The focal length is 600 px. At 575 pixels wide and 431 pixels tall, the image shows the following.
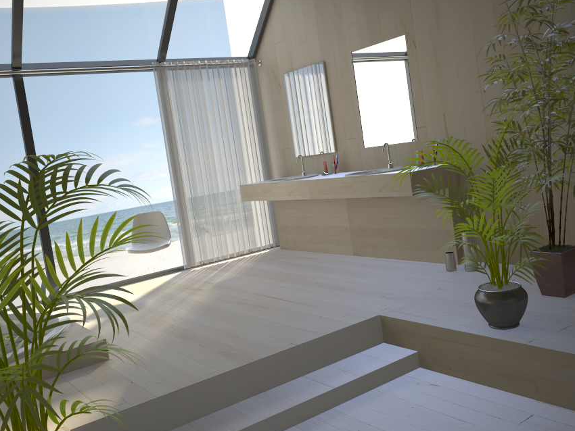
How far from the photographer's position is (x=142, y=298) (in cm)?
506

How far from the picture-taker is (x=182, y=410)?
287 cm

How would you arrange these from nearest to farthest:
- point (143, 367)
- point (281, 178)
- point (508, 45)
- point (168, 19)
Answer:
1. point (143, 367)
2. point (508, 45)
3. point (168, 19)
4. point (281, 178)

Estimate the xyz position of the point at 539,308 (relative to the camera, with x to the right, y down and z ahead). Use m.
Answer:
(1.38, 0.51, 3.31)

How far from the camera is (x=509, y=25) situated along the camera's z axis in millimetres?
3528

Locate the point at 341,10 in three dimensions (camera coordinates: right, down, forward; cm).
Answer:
(49, -185, 534)

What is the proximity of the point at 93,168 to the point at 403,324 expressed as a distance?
6.87 ft

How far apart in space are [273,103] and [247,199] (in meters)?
1.11

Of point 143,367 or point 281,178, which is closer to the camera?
point 143,367

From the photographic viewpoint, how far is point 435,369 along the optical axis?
10.9 ft

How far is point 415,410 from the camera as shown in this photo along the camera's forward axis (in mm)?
2898

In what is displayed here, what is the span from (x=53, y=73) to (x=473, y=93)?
3.65 meters

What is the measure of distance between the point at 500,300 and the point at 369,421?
2.85ft

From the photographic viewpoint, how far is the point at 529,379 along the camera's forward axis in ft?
9.31

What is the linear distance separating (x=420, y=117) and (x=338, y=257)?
1562mm

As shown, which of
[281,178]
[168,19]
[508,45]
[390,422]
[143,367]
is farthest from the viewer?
[281,178]

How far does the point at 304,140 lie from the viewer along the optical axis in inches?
240

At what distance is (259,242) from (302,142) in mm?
1209

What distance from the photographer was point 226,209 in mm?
6287

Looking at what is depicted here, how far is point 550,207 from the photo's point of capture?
349cm

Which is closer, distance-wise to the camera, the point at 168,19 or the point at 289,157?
the point at 168,19

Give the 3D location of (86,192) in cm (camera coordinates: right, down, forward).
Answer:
(-520, -60, 1540)
